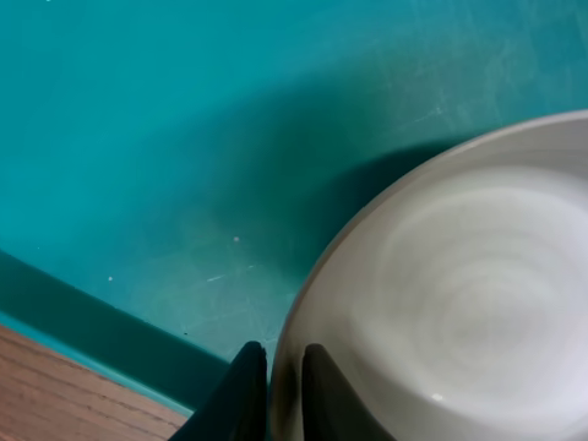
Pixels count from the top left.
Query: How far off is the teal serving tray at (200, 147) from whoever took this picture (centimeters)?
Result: 12.4 cm or so.
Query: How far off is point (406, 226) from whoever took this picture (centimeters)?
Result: 11.1 cm or so.
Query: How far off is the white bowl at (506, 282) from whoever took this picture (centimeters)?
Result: 11.3 cm or so.
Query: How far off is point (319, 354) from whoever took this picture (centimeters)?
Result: 8.5 cm or so.
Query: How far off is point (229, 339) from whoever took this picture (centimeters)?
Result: 13.5 cm or so.
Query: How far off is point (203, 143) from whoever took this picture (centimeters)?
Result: 12.3 cm or so.
